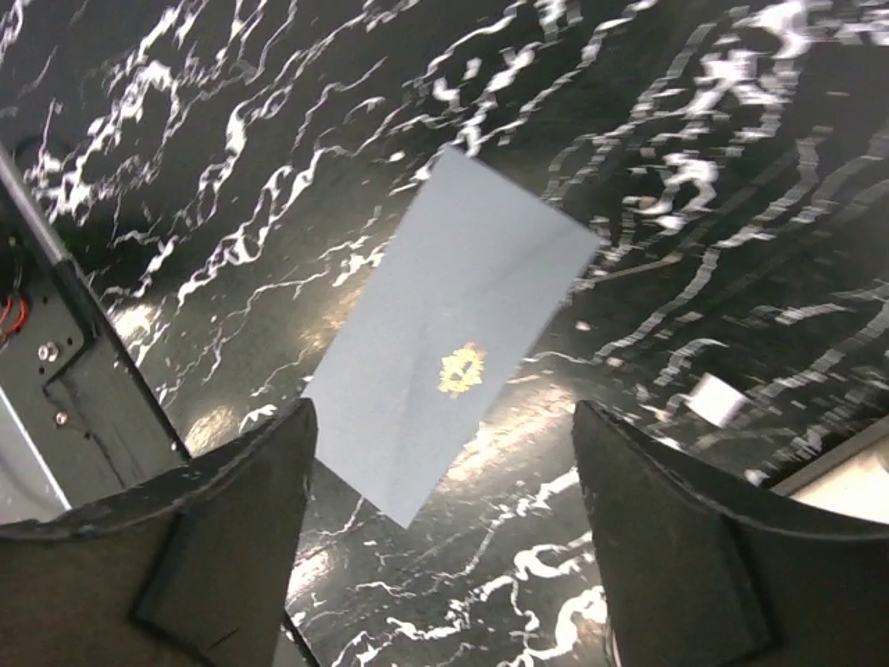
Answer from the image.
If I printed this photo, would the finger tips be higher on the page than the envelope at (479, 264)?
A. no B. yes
A
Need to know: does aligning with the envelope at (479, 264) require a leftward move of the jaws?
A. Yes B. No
B
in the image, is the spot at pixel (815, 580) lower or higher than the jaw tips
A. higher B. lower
B
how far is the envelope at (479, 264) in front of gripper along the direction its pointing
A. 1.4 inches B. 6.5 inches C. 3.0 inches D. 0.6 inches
B
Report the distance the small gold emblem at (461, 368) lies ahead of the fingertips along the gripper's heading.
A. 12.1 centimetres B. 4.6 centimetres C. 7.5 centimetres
A
